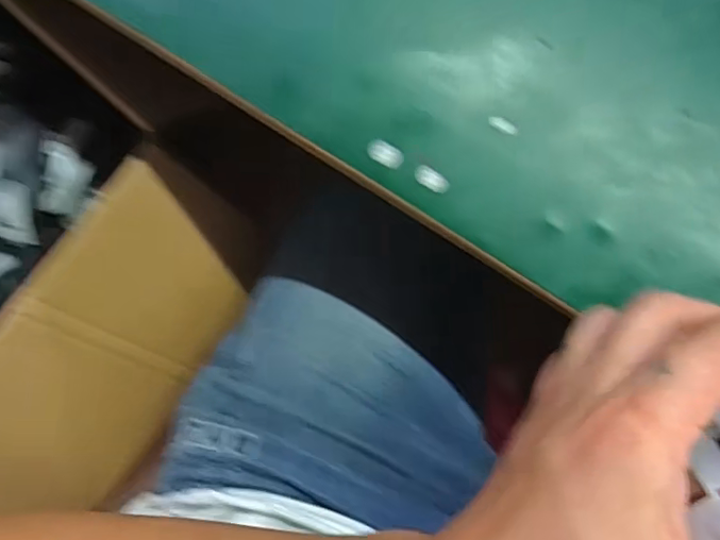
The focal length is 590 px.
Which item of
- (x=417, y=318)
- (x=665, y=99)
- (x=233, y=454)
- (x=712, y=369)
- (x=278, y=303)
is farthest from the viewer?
(x=417, y=318)

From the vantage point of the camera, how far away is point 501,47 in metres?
0.31

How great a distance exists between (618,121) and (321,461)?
27.2cm

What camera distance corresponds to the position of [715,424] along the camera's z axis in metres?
0.19

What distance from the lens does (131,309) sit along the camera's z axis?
1.471ft

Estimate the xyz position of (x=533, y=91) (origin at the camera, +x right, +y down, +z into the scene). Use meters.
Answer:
(0.088, -0.090, 0.300)

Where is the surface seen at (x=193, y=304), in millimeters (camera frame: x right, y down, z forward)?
(-136, 28, 480)

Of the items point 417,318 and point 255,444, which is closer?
point 255,444

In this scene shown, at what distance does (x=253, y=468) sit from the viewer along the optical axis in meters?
0.40

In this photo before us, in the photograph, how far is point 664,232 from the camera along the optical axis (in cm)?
29.5

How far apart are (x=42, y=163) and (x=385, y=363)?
31.0 centimetres

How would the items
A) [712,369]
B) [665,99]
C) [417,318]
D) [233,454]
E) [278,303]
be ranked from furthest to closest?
[417,318] → [278,303] → [233,454] → [665,99] → [712,369]

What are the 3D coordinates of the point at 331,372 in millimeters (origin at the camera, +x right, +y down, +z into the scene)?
(-21, 72, 419)

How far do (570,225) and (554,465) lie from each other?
142 millimetres

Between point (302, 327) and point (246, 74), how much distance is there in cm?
19.4

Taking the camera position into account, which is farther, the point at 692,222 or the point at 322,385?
the point at 322,385

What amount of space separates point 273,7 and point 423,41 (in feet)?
0.28

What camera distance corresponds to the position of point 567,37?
11.81 inches

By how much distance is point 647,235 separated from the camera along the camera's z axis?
0.968 feet

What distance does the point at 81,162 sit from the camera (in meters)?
0.47

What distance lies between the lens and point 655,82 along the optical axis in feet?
0.95

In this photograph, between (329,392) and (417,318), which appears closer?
(329,392)

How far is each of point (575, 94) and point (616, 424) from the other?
0.18 meters
